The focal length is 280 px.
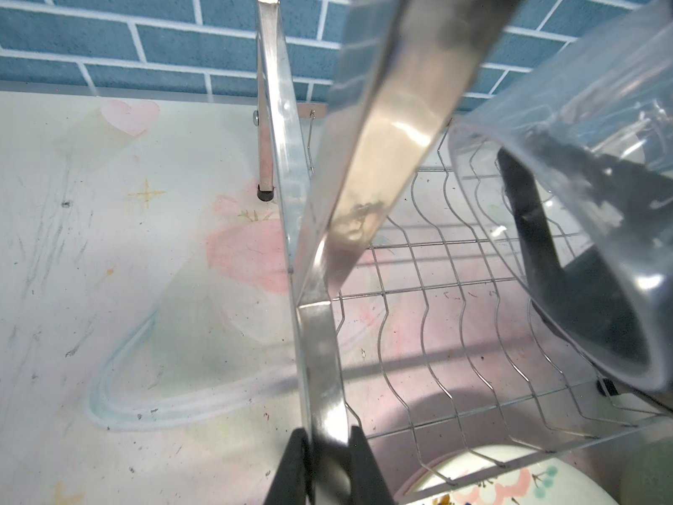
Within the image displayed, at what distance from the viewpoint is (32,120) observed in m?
0.262

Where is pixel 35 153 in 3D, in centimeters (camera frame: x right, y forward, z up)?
(-26.7, 24.9, 8.2)

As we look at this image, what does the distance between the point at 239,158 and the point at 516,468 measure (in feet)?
1.109

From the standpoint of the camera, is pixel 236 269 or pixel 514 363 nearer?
pixel 236 269

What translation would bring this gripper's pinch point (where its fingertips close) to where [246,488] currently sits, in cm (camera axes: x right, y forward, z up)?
(-5.5, 8.7, -8.9)

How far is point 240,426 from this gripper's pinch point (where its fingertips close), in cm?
13.4

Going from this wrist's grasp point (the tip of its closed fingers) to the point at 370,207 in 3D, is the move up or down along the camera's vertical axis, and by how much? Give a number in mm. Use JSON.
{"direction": "up", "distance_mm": 67}

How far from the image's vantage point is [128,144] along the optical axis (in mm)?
276

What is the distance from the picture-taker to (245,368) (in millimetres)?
210

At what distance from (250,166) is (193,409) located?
0.215 m

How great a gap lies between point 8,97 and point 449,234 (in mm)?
452

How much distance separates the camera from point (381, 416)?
0.218 meters

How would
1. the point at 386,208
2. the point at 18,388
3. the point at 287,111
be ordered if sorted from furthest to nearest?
the point at 18,388, the point at 287,111, the point at 386,208

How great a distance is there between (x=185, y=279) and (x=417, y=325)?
20.7cm

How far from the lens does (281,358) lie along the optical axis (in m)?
0.220

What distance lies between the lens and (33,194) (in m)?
0.232

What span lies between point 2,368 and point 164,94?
0.936 ft

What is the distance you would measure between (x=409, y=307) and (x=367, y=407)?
9.3 cm

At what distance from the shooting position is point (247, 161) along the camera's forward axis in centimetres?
30.1

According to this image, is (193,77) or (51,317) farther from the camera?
(193,77)

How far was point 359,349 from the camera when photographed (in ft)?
0.779

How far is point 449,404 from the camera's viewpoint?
0.235 m

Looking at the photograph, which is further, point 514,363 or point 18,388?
point 514,363

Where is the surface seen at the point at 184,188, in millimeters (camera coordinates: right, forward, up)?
(-145, 268, 56)

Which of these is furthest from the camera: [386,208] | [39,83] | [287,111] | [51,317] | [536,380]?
[39,83]

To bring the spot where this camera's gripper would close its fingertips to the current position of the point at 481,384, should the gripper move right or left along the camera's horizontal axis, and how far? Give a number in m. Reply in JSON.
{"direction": "right", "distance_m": 0.134}

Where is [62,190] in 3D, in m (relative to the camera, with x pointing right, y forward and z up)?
(-0.236, 0.239, 0.050)
